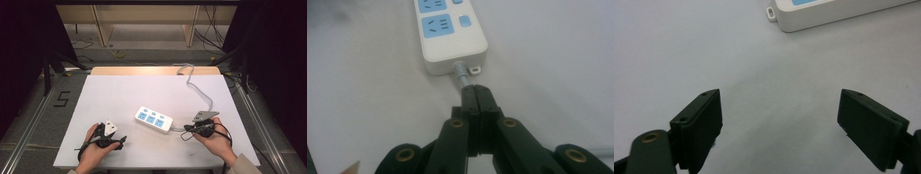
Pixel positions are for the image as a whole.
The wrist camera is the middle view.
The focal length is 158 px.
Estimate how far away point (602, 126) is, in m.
0.158
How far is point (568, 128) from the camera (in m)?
0.157
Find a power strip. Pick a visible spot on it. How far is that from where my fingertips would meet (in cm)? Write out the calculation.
Where the fingertips would meet: at (472, 96), depth ≈ 11.2 cm
Power strip: at (449, 33), depth ≈ 17.7 cm
Forward = object depth - fingertip depth = 17.7 - 11.2 = 6.5 cm
Right of the fingertips ≈ -2.0 cm
Down from the fingertips ≈ -6.7 cm
Distance = √(forward² + right² + down²) = √(6.5² + (-2.0)² + (-6.7)²) = 9.5 cm
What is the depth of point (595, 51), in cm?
20.0
